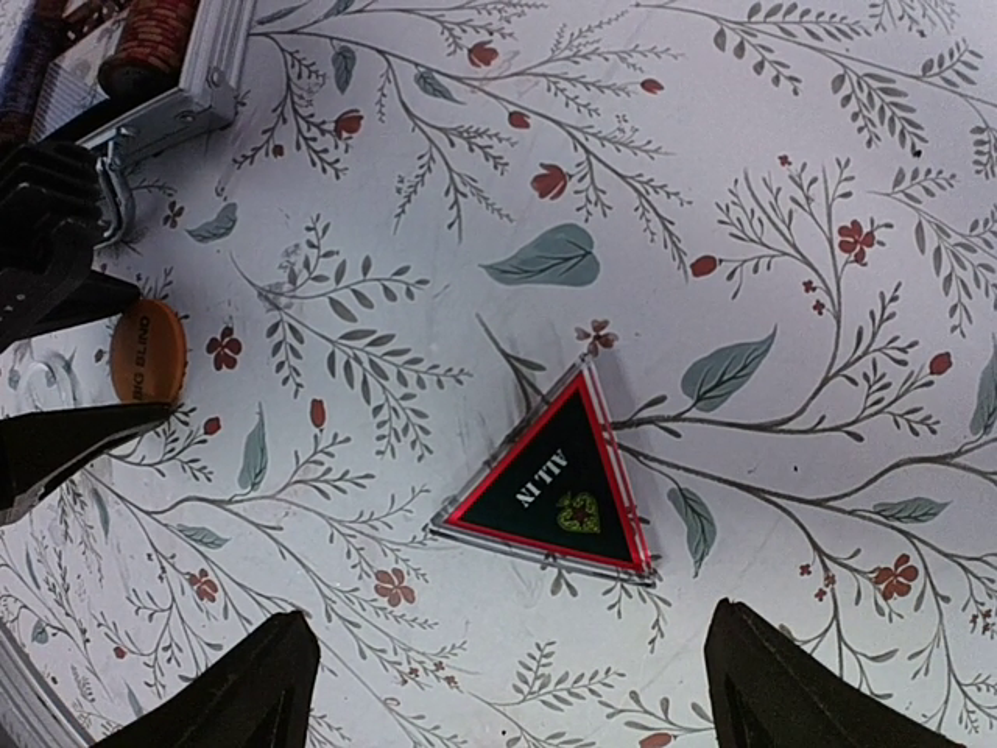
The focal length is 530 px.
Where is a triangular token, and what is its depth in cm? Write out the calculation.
Pixel: (552, 497)
Edges: (506, 442), (650, 574)
Span in pixels = √((650 − 506)² + (574 − 442)²) = 195 px
Real span ≈ 5.7 cm
Depth = focal length × real span / span in pixels = 530 × 5.7 / 195 = 15.5 cm
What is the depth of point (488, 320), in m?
0.158
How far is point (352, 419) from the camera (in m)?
0.166
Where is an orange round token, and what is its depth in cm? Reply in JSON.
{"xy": [150, 342], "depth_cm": 18.1}
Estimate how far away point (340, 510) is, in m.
0.167
